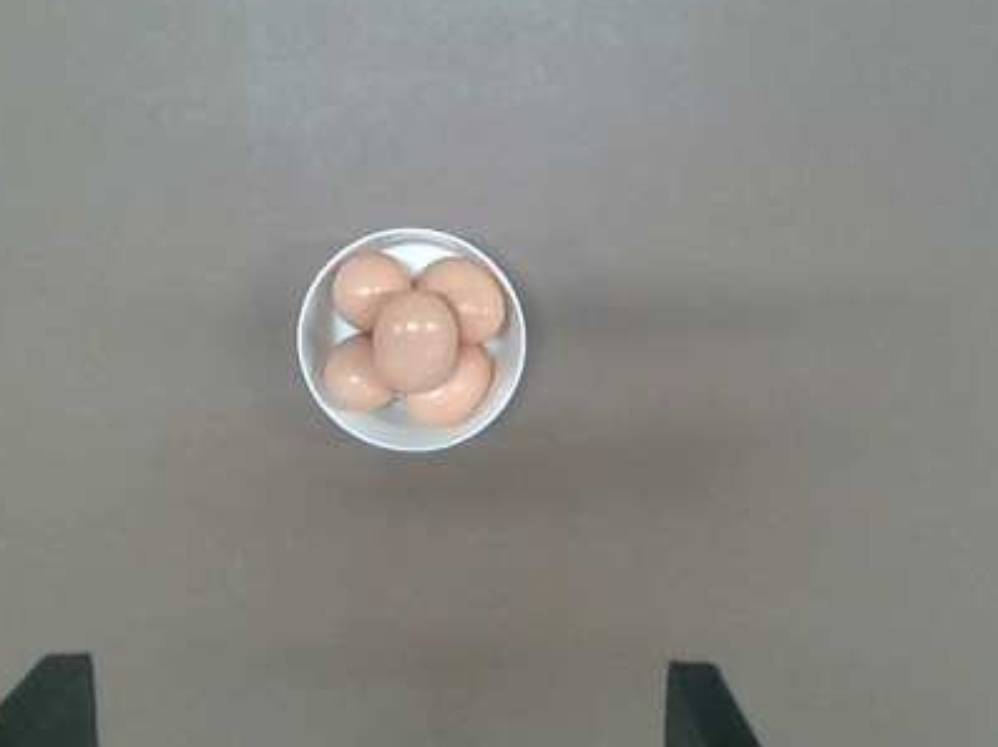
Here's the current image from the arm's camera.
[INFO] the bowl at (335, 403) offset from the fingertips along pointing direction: 0.35 m
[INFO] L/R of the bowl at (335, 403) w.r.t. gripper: Left
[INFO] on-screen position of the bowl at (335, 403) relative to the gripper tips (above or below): Above
